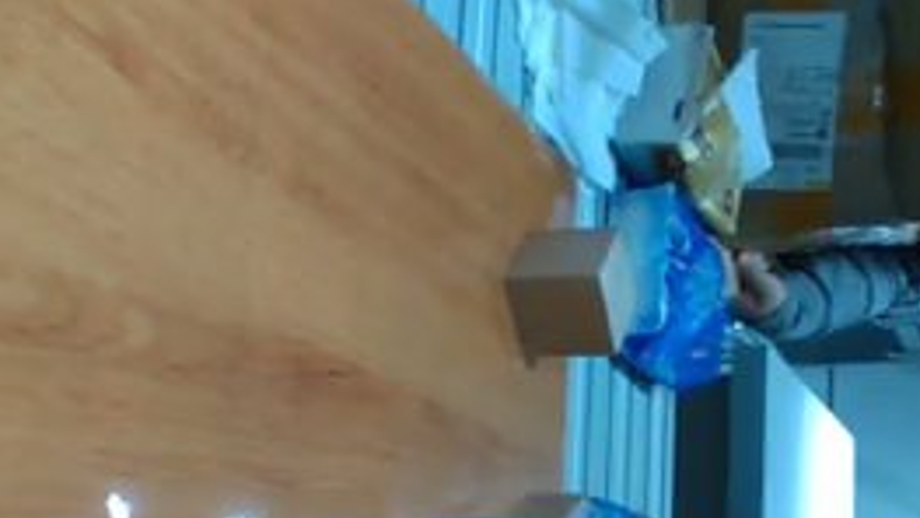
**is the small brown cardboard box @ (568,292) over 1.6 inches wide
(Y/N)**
Y

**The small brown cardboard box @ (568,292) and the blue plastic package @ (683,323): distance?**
9.0 inches

